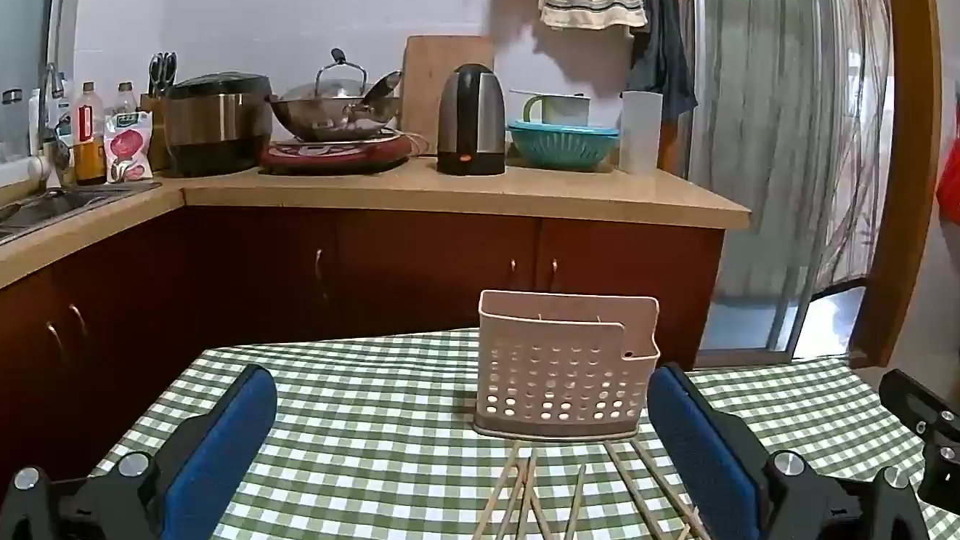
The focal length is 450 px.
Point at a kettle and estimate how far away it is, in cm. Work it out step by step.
Position in the image: (472, 123)
Opposite edges: (439, 119), (505, 119)
Size in the image = 505 - 439 = 66 px
True size ≈ 13.6 cm
Depth = focal length · true size / size in the image = 450 · 13.6 / 66 = 92.7 cm
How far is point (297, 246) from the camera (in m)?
0.809
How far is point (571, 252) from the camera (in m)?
0.774
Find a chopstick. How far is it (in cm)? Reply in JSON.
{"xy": [573, 517], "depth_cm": 32.6}
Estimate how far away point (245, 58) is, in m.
1.244
